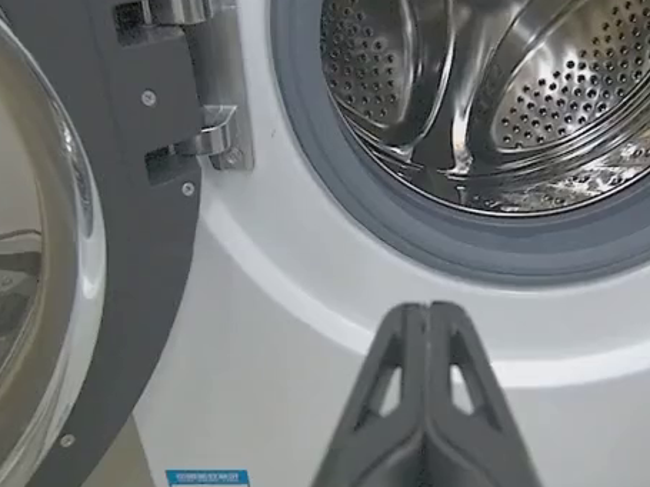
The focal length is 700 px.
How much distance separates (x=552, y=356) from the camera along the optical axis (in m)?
0.513

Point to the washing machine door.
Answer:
(103, 157)

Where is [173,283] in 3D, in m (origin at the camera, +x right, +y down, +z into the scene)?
(-0.087, 0.024, 0.425)

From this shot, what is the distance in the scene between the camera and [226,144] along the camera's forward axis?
1.447 feet

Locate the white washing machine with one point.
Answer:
(532, 416)

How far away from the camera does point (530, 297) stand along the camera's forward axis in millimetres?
494

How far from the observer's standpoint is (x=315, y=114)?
0.447m

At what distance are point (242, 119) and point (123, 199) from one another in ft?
0.338

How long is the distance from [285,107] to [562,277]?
0.735ft

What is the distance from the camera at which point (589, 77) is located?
755 mm

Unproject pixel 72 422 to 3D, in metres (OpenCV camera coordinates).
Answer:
(-0.134, 0.097, 0.394)

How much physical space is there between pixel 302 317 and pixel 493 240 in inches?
5.80

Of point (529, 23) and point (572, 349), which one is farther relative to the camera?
point (529, 23)

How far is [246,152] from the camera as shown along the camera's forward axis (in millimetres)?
463

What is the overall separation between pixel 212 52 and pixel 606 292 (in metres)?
0.310

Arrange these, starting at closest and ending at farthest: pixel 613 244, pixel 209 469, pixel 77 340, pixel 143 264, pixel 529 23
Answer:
pixel 77 340
pixel 143 264
pixel 613 244
pixel 209 469
pixel 529 23

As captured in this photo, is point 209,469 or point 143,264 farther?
point 209,469

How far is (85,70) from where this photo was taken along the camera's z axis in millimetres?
346

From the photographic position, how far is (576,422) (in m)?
0.526
